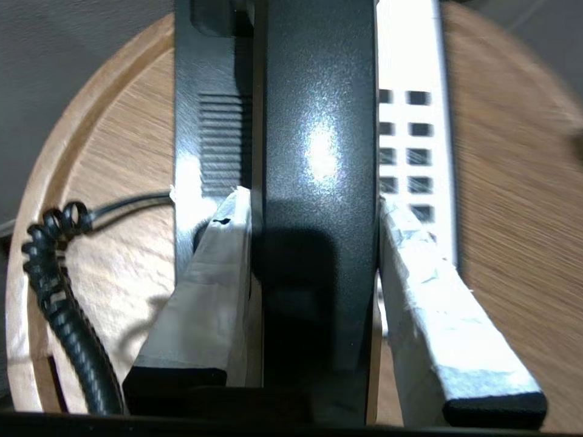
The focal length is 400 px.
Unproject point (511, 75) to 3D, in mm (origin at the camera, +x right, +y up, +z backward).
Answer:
(163, 106, -300)

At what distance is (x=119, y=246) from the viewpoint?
20.4 cm

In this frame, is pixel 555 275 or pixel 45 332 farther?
pixel 555 275

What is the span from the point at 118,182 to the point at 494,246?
24.1 centimetres

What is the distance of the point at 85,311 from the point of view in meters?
0.20

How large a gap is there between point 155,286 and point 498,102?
271 millimetres

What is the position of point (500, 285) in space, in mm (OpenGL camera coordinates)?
(138, -45, -266)

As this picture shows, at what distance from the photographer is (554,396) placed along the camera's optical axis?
256mm

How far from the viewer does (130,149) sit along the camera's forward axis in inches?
8.30

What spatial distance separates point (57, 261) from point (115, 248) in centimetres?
2.8

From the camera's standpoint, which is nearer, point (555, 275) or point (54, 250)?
point (54, 250)

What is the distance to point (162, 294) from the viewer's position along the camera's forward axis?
0.20 m

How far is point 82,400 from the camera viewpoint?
0.19 m

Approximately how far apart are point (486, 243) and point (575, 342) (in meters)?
0.09

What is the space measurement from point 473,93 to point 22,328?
1.057ft

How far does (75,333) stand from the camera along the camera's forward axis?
18.8 centimetres

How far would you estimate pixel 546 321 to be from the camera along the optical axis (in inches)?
10.56

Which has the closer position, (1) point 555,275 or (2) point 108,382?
(2) point 108,382

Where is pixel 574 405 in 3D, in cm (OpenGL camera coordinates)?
(18.1, -12.0, -25.8)

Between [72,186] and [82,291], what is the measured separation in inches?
2.18

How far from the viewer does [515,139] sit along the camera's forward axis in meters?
0.29
